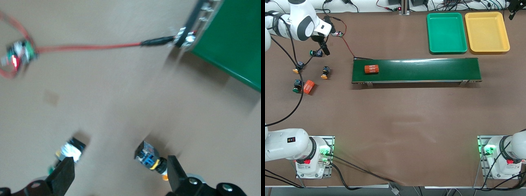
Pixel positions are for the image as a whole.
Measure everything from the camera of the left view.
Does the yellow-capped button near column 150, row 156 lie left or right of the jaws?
right

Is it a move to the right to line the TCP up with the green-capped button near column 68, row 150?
nope

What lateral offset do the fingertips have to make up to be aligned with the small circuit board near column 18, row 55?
left 20 cm

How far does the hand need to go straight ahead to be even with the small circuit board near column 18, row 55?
13 cm

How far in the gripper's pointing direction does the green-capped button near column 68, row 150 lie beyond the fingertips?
13 cm

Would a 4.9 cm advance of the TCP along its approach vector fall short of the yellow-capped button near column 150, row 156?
yep

